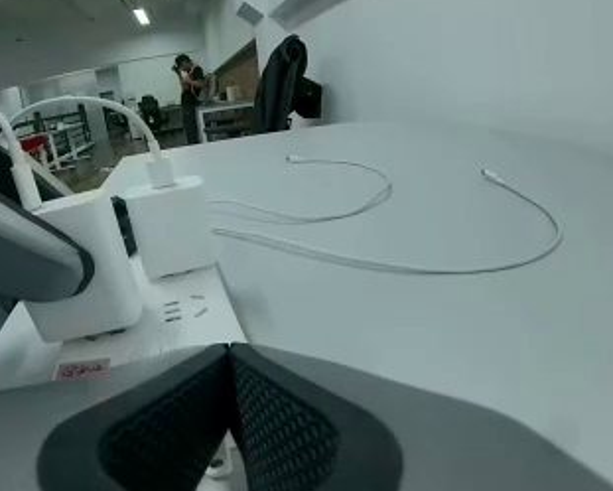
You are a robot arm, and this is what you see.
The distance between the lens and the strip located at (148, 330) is 0.142m.
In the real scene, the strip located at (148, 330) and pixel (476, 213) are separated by 0.318m, point to point.
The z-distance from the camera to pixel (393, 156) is 0.522m.
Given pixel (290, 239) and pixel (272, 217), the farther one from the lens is pixel (272, 217).
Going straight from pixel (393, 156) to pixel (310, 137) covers 0.314m.
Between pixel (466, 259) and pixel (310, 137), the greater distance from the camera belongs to pixel (310, 137).
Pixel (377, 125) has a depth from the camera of 0.874m.
